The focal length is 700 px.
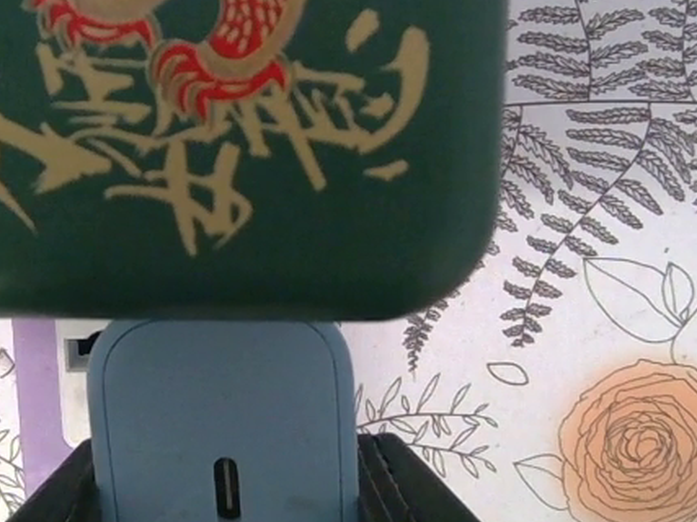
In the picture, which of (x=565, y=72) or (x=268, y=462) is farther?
(x=565, y=72)

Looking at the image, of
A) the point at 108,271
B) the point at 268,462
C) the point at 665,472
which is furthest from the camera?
the point at 665,472

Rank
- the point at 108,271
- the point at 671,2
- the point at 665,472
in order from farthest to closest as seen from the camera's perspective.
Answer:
the point at 665,472 > the point at 671,2 > the point at 108,271

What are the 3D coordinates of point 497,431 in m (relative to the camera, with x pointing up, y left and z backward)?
(-0.036, -0.031, -0.158)

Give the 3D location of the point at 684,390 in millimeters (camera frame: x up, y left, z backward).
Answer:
(-27, -69, -162)

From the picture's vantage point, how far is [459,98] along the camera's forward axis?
4.8cm

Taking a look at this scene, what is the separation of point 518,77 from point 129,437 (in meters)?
0.10

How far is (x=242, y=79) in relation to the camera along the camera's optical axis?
4.5 cm

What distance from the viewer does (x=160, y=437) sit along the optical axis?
73 mm

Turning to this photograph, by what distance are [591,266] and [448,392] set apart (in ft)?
0.13

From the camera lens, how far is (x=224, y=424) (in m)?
0.07

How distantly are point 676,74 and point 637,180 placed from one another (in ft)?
0.07

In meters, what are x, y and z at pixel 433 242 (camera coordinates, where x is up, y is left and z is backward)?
(0.001, -0.006, -0.050)

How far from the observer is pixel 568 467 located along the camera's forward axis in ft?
0.53

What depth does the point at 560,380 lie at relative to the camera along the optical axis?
0.16m

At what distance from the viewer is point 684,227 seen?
0.15 meters

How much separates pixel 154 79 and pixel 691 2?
13.1 cm

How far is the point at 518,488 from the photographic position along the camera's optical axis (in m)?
0.16

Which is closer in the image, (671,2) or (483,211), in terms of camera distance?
(483,211)

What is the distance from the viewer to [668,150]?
0.15 metres

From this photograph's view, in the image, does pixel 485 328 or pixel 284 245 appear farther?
pixel 485 328

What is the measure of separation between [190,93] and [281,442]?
43mm

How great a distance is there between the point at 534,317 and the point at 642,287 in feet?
0.07
